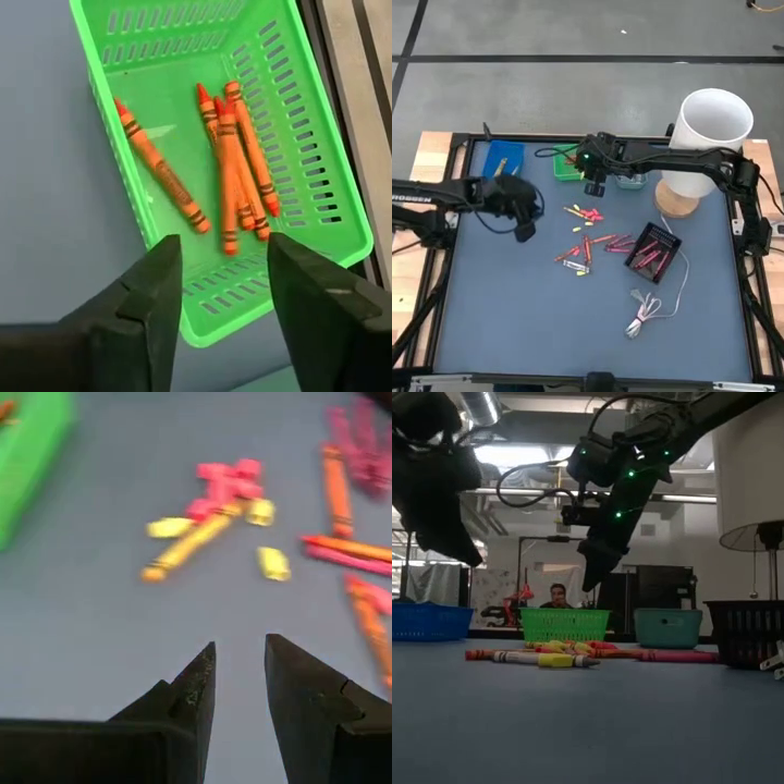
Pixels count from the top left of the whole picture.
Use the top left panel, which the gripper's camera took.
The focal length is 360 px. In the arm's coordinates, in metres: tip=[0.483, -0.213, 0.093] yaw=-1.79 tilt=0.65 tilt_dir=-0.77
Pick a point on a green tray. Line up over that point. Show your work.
Green tray: pixel (168, 65)
Where the gripper would land: (145, 258)
Offset right in the picture ~ 0.008 m
Offset up in the picture ~ 0.112 m
Picture right, in the arm's axes = (cos(yaw), sin(yaw)) = (cos(-1.79), sin(-1.79)) = (-0.217, -0.976)
Picture up, in the arm's axes = (-sin(yaw), cos(yaw)) = (0.976, -0.217)
Move = offset right * picture right + offset up * picture up = 0.008 * (-0.217, -0.976) + 0.112 * (0.976, -0.217) = (0.108, -0.032) m
New position = tip + move = (0.483, -0.213) + (0.108, -0.032) = (0.591, -0.245) m
Distance to move = sqrt(0.108**2 + (-0.032)**2) = 0.113 m
Lined up before moving (within 0.02 m)? 0.113 >= 0.02, so no
